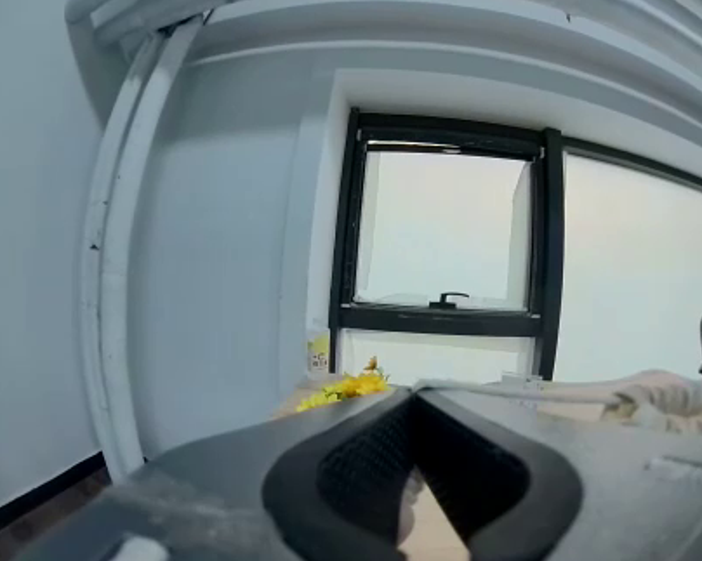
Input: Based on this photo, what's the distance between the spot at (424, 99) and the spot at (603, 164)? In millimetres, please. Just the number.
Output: 960
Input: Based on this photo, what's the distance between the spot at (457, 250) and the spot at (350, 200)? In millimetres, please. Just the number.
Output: 511
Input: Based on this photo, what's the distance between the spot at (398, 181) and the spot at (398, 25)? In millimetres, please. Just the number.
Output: 645
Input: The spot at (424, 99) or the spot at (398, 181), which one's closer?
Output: spot at (424, 99)
